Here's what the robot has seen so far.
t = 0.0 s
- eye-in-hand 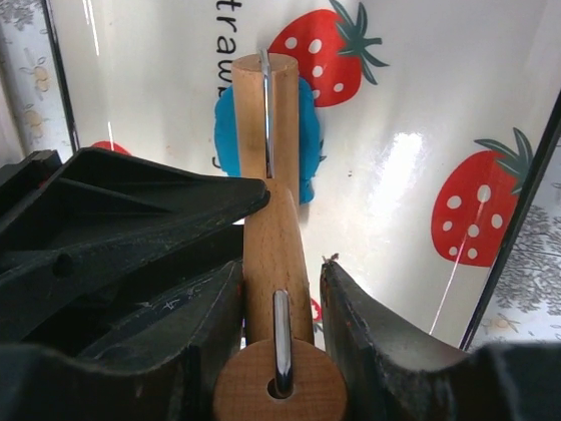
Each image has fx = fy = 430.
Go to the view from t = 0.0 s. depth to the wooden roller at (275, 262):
14.3 centimeters.
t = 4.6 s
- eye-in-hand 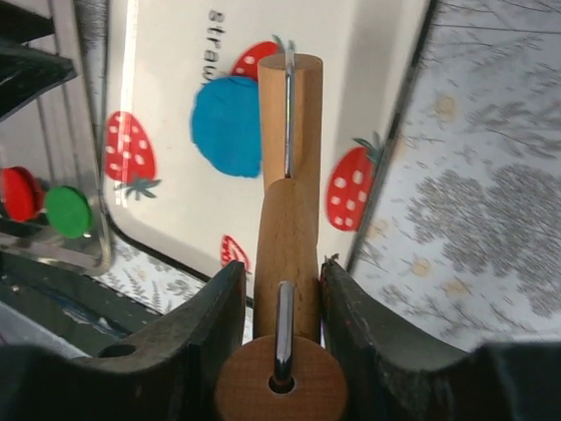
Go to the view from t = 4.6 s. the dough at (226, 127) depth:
36.1 centimeters.
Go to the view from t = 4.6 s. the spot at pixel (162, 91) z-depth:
38.5 centimeters.
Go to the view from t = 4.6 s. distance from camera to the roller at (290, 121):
20.0 centimeters.
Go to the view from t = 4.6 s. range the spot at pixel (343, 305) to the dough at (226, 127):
28.2 centimeters.
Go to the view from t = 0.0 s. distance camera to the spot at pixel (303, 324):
12.2 centimeters.
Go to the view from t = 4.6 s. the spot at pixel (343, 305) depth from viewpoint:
10.0 centimeters.
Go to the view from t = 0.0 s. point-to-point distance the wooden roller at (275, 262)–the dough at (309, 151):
10.8 centimeters.
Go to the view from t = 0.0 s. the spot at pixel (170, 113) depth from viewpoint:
26.1 centimeters.
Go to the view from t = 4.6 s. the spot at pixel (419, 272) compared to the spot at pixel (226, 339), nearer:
The spot at pixel (226, 339).
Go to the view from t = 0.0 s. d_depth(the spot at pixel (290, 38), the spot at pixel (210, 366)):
12.2 centimeters.
